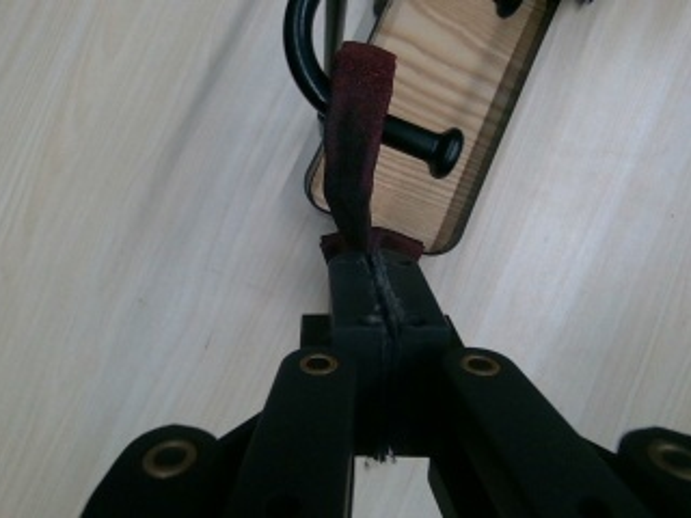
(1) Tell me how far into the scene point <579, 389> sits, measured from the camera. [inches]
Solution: 12.1 in
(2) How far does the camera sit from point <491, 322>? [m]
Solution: 0.307 m
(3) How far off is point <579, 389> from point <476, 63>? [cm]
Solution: 22.1 cm
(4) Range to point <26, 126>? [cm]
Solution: 30.9 cm
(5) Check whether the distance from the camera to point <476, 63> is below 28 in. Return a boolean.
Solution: true
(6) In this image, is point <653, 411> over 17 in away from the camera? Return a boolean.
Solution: false
